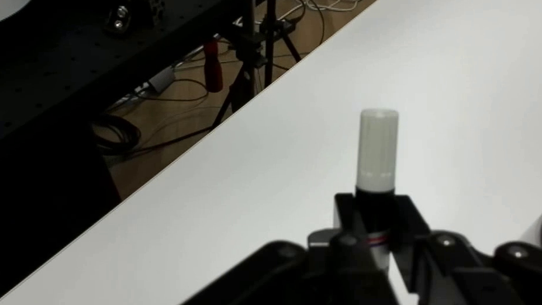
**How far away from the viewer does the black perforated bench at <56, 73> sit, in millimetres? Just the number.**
434

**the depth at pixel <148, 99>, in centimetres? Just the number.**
153.8

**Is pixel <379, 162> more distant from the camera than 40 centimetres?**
nope

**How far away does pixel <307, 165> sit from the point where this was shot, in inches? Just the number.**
16.9

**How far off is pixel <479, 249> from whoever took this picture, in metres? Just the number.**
0.373

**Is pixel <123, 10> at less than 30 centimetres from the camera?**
nope

